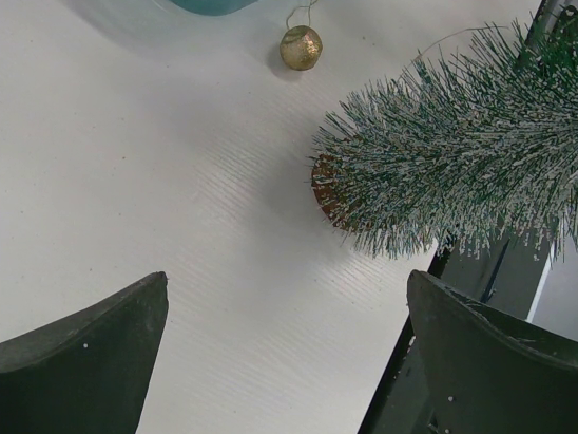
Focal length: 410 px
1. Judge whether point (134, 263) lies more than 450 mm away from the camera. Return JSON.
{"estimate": false}
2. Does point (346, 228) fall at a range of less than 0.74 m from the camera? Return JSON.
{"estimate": true}
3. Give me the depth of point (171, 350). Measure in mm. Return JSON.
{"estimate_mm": 303}
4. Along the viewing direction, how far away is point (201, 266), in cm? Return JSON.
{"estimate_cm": 32.3}
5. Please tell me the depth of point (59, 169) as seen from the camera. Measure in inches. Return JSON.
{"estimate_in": 11.8}
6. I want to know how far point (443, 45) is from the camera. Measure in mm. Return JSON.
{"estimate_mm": 464}
